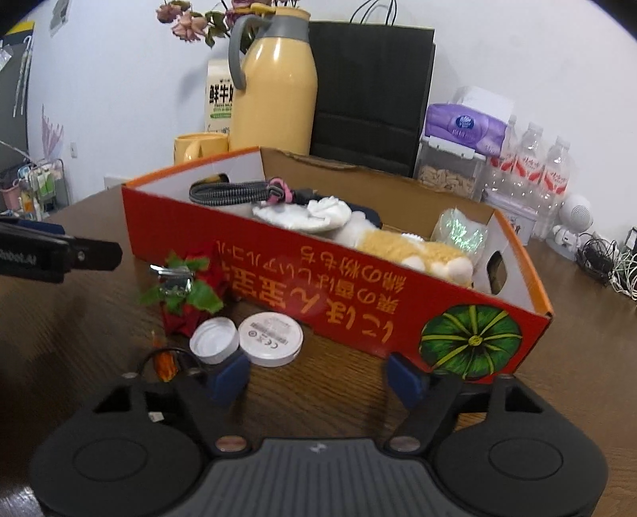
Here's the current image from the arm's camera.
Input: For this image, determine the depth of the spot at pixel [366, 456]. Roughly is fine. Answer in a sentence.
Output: Along the camera's viewing axis, the spot at pixel [366, 456] is 5cm out.
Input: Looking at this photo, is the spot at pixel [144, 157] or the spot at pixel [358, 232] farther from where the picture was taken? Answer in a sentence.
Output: In this photo, of the spot at pixel [144, 157] and the spot at pixel [358, 232], the more distant one is the spot at pixel [144, 157].
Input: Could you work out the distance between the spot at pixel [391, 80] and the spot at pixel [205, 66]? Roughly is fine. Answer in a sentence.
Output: The 3D distance between the spot at pixel [391, 80] and the spot at pixel [205, 66] comes to 56cm.
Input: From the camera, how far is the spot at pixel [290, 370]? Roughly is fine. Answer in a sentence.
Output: The spot at pixel [290, 370] has a depth from the camera of 17cm.
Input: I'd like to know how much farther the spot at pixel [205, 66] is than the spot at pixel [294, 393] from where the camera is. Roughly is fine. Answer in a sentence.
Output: The spot at pixel [205, 66] sits deeper in the scene than the spot at pixel [294, 393], by 45cm.
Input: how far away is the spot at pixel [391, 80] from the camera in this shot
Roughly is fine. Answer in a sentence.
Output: The z-distance from the camera to the spot at pixel [391, 80] is 40cm.
